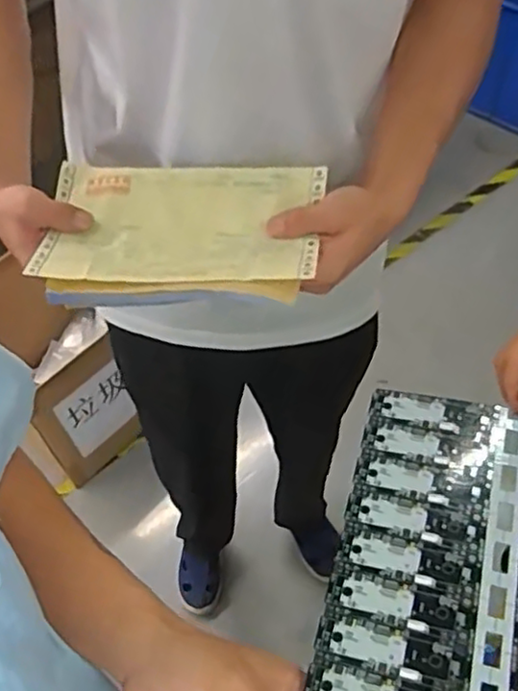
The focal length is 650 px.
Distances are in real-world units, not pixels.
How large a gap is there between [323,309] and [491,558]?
468mm

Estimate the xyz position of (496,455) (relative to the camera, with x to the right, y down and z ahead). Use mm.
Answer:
(147, 71, 418)

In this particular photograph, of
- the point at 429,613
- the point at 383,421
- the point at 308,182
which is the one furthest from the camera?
the point at 308,182

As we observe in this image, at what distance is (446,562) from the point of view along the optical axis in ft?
1.198

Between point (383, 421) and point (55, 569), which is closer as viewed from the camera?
point (55, 569)

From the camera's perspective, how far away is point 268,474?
1.551 metres

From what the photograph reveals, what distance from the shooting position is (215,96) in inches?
25.24

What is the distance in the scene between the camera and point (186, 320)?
822 mm

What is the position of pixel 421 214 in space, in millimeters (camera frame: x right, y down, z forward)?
(479, -365, 2162)

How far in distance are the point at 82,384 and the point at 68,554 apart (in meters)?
1.157

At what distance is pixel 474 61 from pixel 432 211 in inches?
63.29

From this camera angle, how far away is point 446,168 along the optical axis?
2209 mm

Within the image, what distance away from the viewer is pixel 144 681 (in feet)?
1.055

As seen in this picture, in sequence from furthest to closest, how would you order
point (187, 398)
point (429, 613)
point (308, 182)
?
point (187, 398), point (308, 182), point (429, 613)

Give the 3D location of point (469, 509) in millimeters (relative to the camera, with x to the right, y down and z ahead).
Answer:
(125, 99, 389)

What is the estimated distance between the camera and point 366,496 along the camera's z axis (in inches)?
15.72

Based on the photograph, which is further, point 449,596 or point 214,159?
point 214,159

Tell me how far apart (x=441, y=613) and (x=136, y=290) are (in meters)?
0.348

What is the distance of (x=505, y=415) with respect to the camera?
1.435 ft

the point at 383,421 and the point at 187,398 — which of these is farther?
the point at 187,398

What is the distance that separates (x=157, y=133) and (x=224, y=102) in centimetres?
7.7

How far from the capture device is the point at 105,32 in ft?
2.156

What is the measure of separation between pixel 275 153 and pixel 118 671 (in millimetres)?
492
